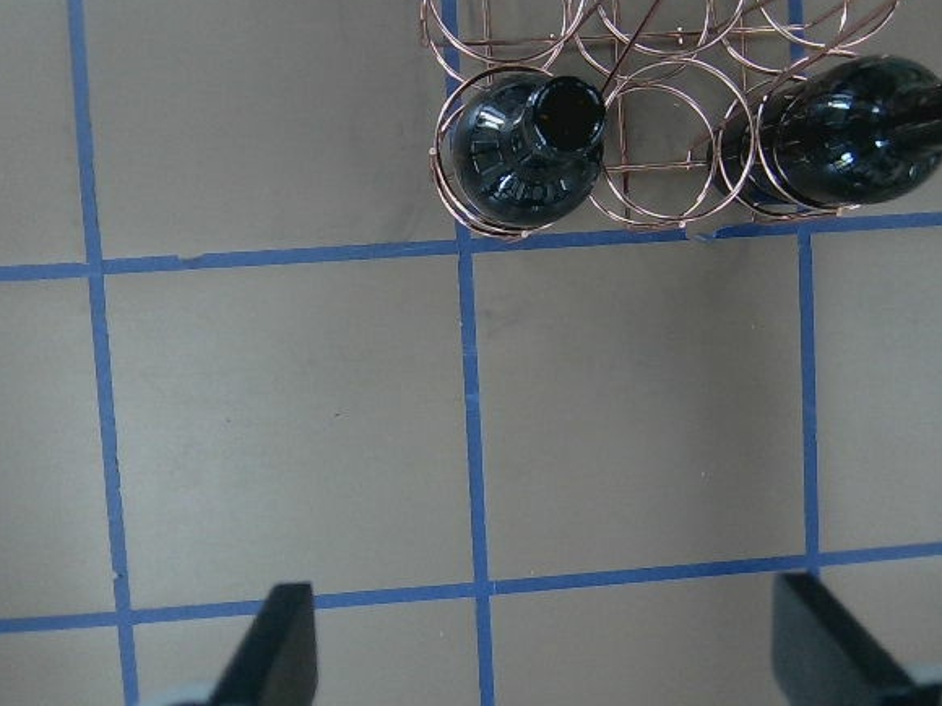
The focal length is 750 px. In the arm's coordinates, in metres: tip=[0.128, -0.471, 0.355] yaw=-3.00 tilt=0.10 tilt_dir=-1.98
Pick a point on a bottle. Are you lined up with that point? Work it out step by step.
Bottle: at (528, 133)
Going straight down, the gripper lands at: (475, 397)
Error right in the image ~ 0.011 m
Error up in the image ~ 0.122 m
Image right, in the arm's axes = (cos(yaw), sin(yaw)) = (cos(-3.00), sin(-3.00)) = (-0.990, -0.141)
Image up, in the arm's axes = (-sin(yaw), cos(yaw)) = (0.141, -0.990)
Move = error right * image right + error up * image up = 0.011 * (-0.990, -0.141) + 0.122 * (0.141, -0.990) = (0.006, -0.122) m
Goal = tip + move = (0.128, -0.471) + (0.006, -0.122) = (0.134, -0.593) m
Distance to move = sqrt(0.006**2 + (-0.122)**2) = 0.122 m
Lined up (within 0.02 m)? 0.122 >= 0.02, so no
